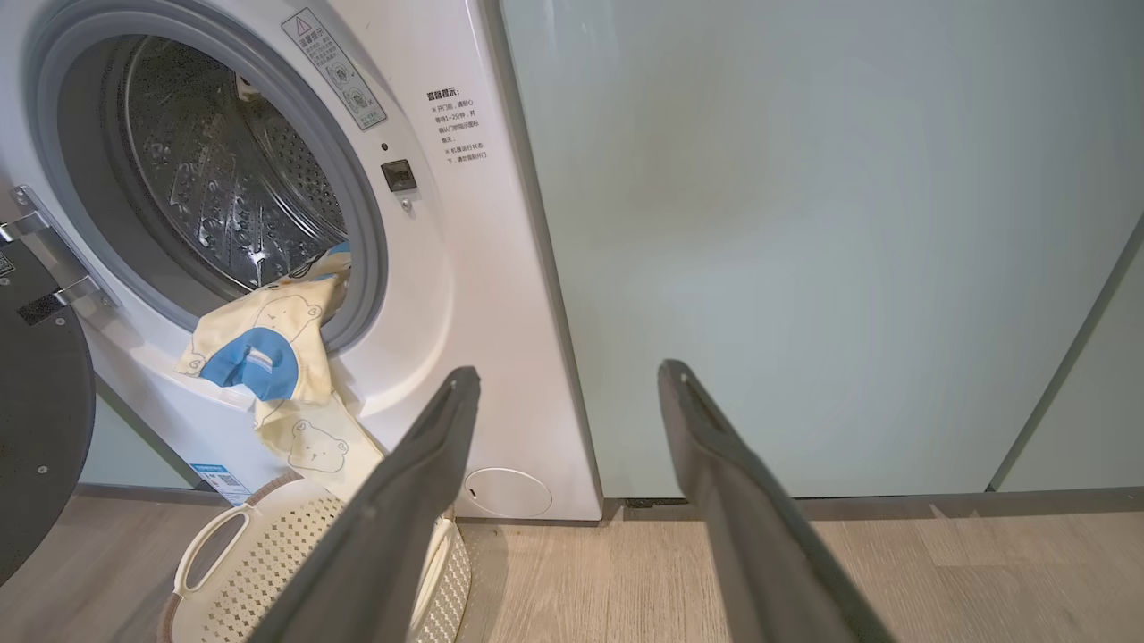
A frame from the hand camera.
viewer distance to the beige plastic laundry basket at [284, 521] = 57.8 cm
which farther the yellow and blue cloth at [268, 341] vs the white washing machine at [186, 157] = The white washing machine
